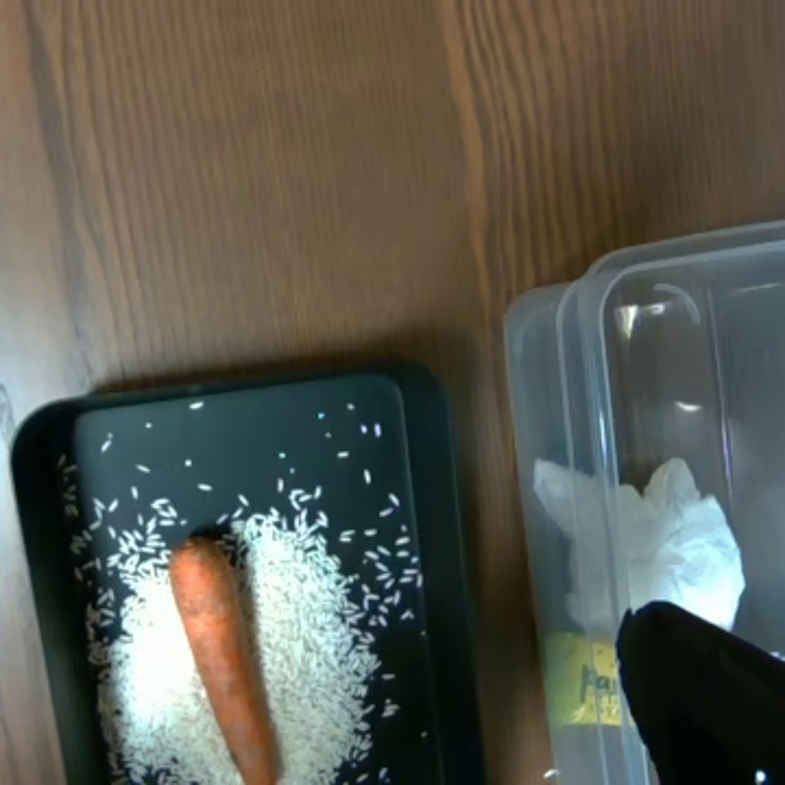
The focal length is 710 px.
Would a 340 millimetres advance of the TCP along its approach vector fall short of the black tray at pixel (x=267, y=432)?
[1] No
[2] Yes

1

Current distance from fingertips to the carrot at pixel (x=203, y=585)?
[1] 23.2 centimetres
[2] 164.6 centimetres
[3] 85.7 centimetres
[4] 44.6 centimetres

1

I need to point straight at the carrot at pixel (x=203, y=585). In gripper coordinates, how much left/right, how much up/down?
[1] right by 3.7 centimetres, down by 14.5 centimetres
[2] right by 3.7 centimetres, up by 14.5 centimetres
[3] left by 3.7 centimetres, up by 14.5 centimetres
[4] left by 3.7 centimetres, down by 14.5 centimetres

4

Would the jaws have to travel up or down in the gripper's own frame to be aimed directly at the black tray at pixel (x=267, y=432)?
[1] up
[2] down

2

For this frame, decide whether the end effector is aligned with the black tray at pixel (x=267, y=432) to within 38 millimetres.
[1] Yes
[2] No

2

